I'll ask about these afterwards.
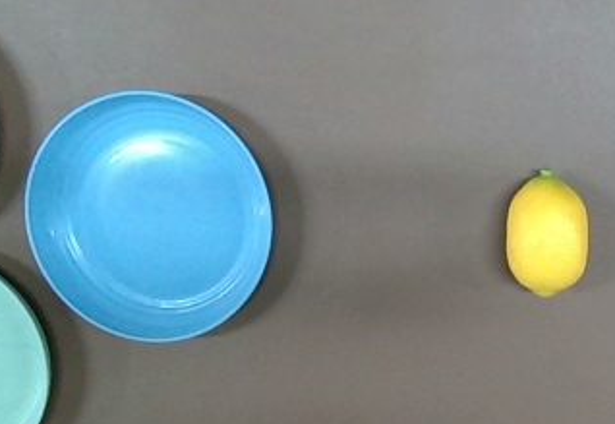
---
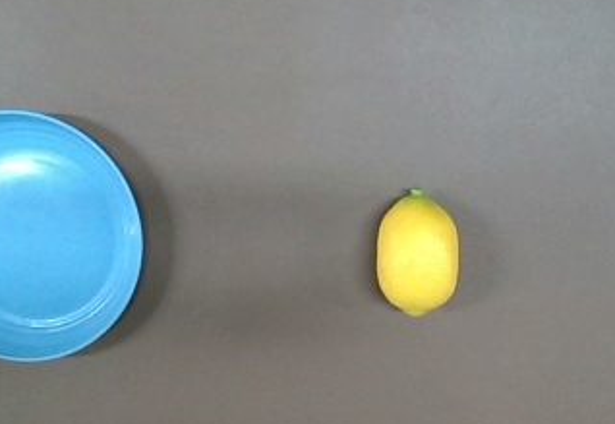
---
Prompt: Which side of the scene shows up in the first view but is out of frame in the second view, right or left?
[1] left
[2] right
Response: [1] left

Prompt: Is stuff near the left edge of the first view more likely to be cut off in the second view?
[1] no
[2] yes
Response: [2] yes

